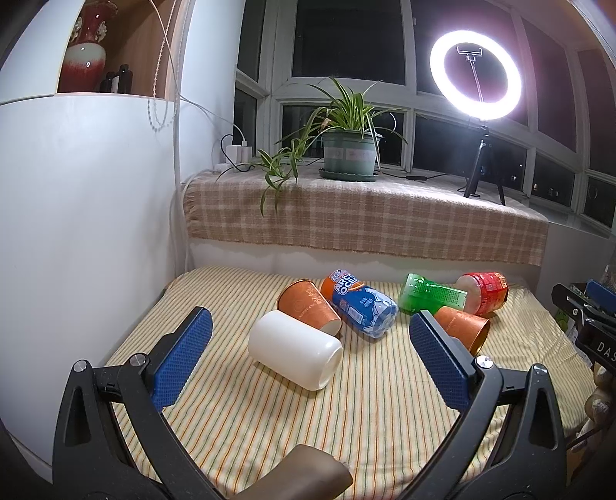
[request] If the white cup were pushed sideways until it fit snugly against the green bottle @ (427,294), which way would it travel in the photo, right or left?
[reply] right
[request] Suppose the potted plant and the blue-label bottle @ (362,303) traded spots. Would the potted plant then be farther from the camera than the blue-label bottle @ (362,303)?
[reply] no
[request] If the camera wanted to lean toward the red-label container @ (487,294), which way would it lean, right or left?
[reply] right
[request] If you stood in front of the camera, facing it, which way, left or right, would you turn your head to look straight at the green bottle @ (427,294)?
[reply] left
